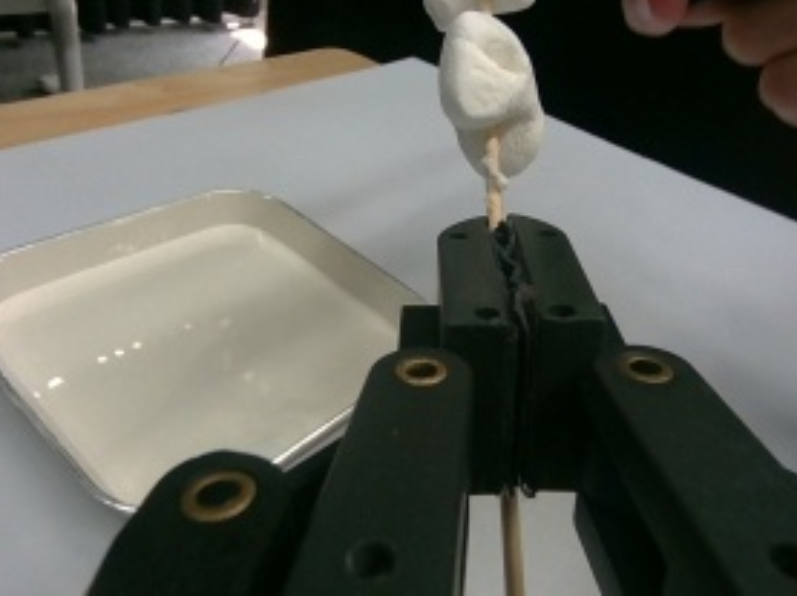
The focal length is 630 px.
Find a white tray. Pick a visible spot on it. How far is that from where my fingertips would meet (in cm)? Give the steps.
Where the fingertips would meet: at (490, 292), depth ≈ 11.4 cm
White tray: at (185, 329), depth ≈ 26.7 cm
Ahead = object depth - fingertip depth = 26.7 - 11.4 = 15.3 cm
Right of the fingertips ≈ -11.7 cm
Down from the fingertips ≈ 2.6 cm
Total distance = √(ahead² + right² + down²) = √(15.3² + (-11.7)² + 2.6²) = 19.4 cm
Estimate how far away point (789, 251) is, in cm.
46.4
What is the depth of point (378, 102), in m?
0.52
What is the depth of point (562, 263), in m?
0.09
